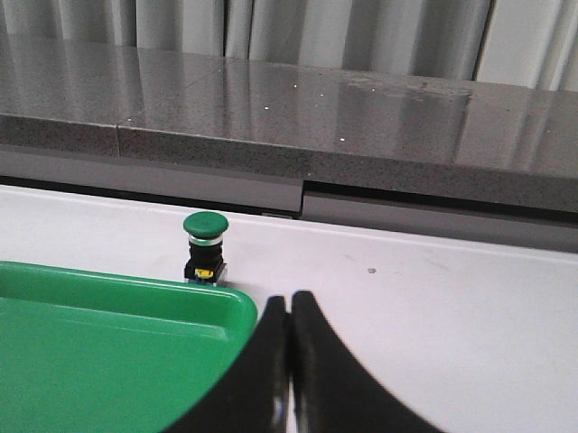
Depth to the spot at pixel (119,364), please. Measure in cm.
=> 33.0
I'd like the distance from the camera to the spot at pixel (87,264). Measure in cm.
=> 44.0
Which one is closer to the lens, the spot at pixel (394,337) or the spot at pixel (321,46), in this image?
=> spot at pixel (394,337)
What distance separates the spot at pixel (112,353) from the camera (cm)?
=> 33.9
What's the spatial distance between the spot at pixel (321,46) and the spot at pixel (61,299) (cm)?
=> 76.5
So is the spot at pixel (386,339) further from the camera than 24 cm, would you say? Write 1 for yes and 0 for no.
=> 1
how far the spot at pixel (119,364) from the spot at pixel (386,339)
Measure in cm.
=> 21.4
